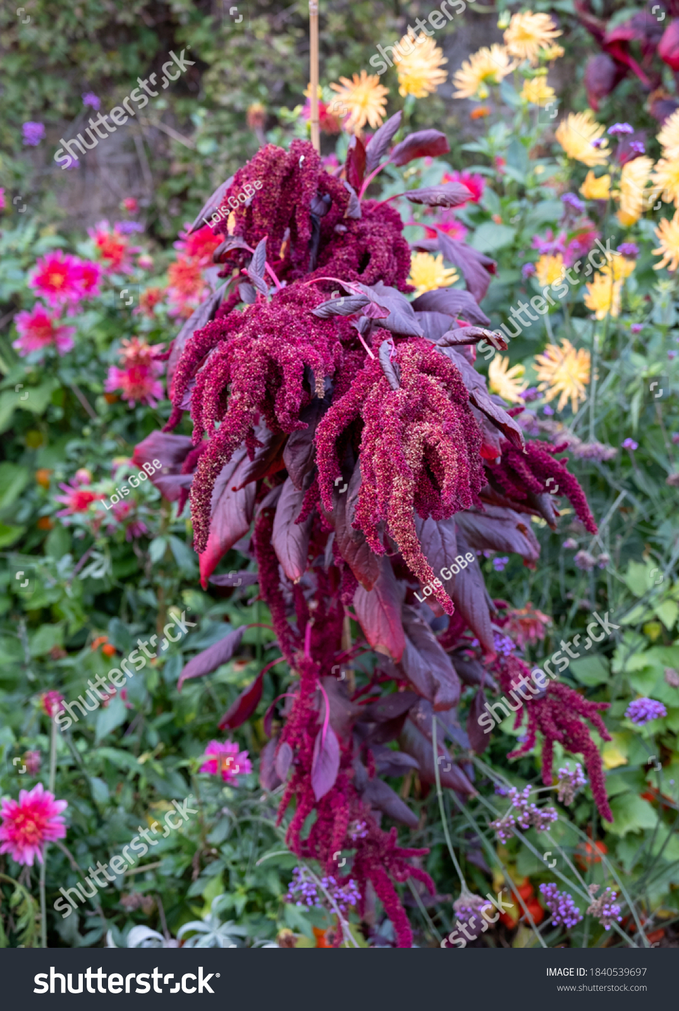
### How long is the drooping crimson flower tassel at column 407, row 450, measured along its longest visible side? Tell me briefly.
It comes to about 0.30 m.

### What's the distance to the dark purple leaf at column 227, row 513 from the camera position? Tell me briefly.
Close to 1.48 m.

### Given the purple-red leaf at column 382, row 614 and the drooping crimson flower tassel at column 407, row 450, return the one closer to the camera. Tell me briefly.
Looks like the drooping crimson flower tassel.

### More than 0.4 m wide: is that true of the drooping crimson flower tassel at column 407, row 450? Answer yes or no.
No.

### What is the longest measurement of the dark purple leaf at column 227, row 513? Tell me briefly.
About 0.19 m, I think.

